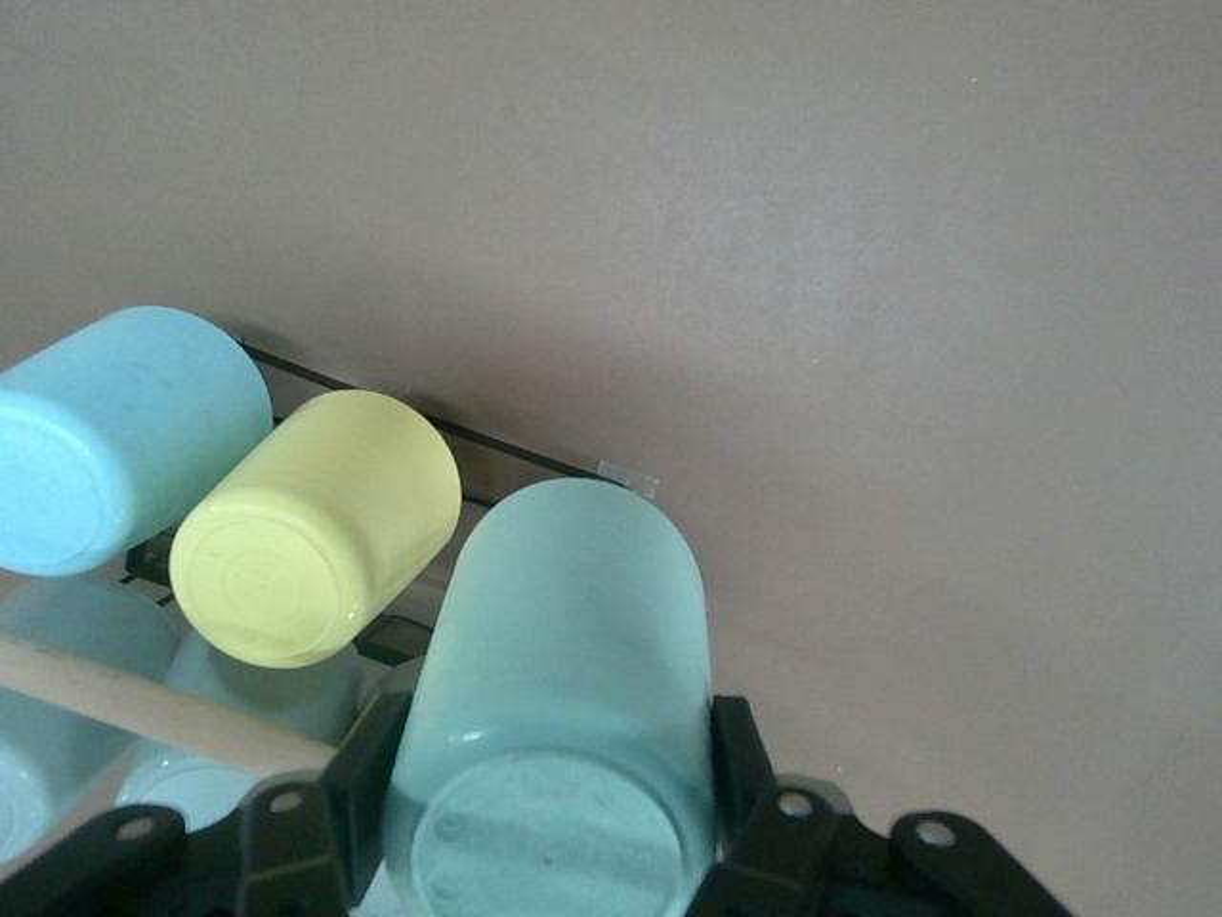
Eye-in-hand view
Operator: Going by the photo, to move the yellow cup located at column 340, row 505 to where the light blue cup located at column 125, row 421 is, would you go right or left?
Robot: Left.
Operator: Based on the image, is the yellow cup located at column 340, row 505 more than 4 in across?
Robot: No.
